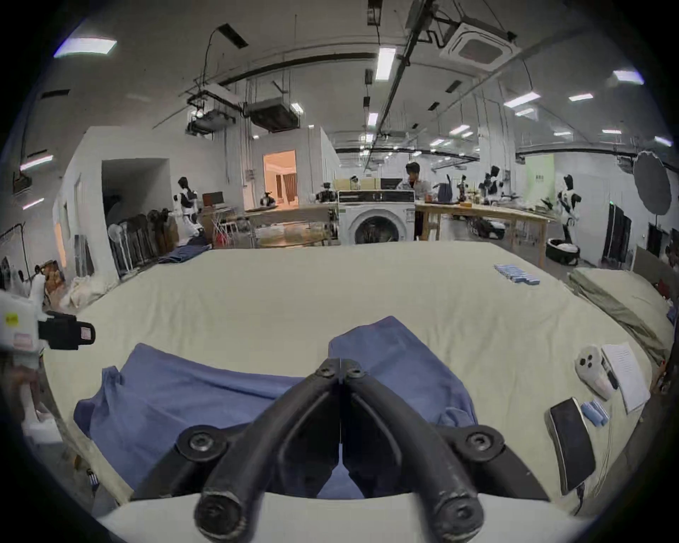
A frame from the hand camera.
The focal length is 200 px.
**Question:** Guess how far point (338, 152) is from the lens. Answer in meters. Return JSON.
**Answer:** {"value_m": 7.86}

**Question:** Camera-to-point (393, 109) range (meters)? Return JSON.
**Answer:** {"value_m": 6.67}

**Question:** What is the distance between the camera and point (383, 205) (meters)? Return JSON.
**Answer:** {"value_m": 1.45}

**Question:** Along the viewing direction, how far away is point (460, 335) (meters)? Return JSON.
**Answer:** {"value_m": 0.35}

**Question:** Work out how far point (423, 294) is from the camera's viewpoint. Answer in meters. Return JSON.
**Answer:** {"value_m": 0.52}

